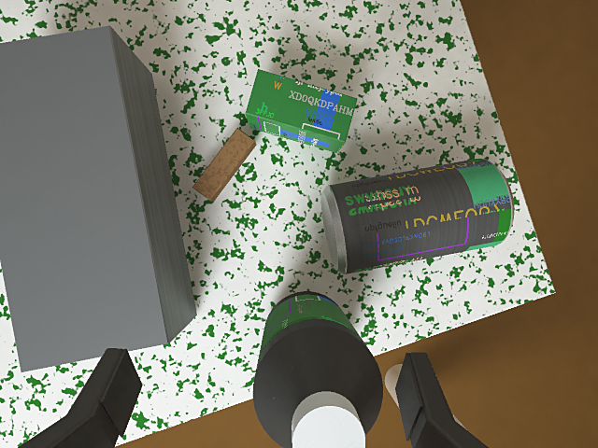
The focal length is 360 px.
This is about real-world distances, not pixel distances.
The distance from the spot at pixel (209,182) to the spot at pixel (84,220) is 9.0 cm.
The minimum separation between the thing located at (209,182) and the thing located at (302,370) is 9.7 cm.
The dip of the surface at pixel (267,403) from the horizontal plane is 54 deg.
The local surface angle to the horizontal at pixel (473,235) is 37 deg.
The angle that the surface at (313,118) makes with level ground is 0 deg.
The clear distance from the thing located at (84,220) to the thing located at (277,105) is 7.0 cm.
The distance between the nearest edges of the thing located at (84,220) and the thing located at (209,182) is 1.8 cm.
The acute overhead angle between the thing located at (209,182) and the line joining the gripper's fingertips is 54 deg.
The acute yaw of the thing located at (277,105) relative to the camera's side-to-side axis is 16 deg.
